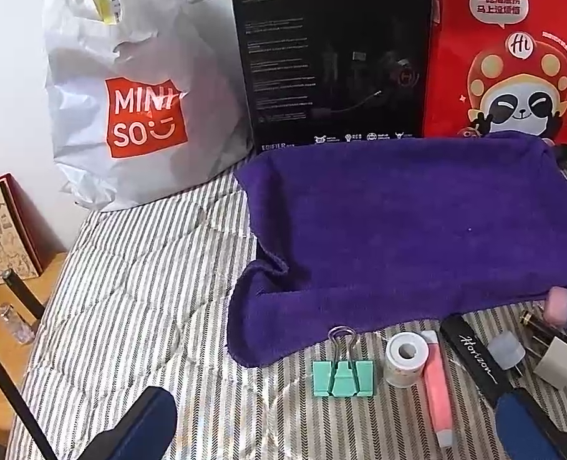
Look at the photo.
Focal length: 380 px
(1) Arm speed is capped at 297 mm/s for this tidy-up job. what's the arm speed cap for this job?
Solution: The arm speed cap is 297 mm/s.
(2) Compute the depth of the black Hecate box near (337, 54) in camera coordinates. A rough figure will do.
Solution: ~387mm
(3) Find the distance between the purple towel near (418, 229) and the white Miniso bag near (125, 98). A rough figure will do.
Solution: ~318mm
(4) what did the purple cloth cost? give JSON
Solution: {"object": "purple cloth", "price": null, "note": "can't tell the price from a photo"}
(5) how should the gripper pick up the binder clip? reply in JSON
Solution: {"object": "binder clip", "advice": "grip the body firmly from the sides and avoid squeezing the wire handles"}
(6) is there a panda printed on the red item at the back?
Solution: Yes, the red item has a cartoon panda on it.
